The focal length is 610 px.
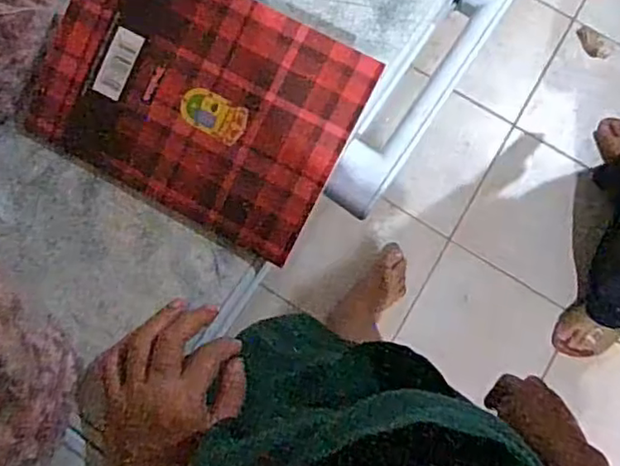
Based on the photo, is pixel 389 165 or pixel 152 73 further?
pixel 389 165

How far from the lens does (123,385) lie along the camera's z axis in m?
0.459

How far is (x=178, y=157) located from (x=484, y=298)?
99.8cm

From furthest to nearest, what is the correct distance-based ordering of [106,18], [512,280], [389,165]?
1. [512,280]
2. [389,165]
3. [106,18]

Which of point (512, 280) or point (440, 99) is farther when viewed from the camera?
point (512, 280)

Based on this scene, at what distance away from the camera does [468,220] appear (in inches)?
53.20

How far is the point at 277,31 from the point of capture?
0.450m

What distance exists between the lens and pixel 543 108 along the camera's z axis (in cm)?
138.9

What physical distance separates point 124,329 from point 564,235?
1.124 metres

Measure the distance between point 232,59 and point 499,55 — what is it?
1.083 m

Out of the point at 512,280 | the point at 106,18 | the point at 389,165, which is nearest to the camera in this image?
the point at 106,18

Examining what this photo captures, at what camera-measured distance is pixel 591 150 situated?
138.0 centimetres

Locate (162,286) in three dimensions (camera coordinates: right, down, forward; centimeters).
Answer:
(-11.9, 4.1, 49.3)

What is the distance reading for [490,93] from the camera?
1379 mm

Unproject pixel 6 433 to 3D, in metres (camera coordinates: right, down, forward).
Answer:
(-0.202, 0.131, 0.411)

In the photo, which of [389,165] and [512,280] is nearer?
[389,165]

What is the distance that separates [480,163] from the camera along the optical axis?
1363 mm

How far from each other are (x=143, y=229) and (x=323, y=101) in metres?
0.179

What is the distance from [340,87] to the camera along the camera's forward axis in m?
0.453

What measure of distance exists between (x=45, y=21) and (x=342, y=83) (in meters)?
0.239

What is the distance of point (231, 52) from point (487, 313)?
102.1 cm

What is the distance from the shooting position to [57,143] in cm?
49.0

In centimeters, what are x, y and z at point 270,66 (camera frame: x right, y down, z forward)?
(-3.1, -12.7, 45.5)
